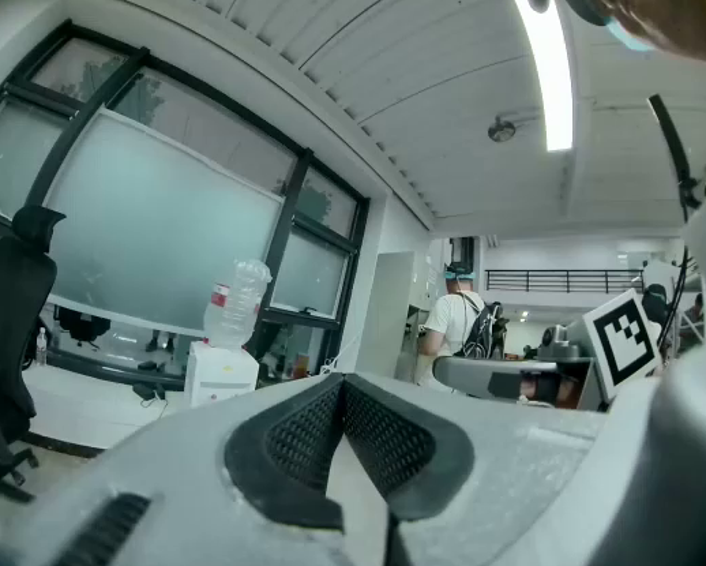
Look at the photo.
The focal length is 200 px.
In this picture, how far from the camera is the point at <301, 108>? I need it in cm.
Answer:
About 136.7 cm
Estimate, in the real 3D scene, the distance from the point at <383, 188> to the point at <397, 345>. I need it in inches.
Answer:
About 67.9 in
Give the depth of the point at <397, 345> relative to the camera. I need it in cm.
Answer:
About 174.5 cm
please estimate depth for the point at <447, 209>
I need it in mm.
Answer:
About 2856 mm
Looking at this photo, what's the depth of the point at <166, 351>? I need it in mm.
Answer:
About 1163 mm
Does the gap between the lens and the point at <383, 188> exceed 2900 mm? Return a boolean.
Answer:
False
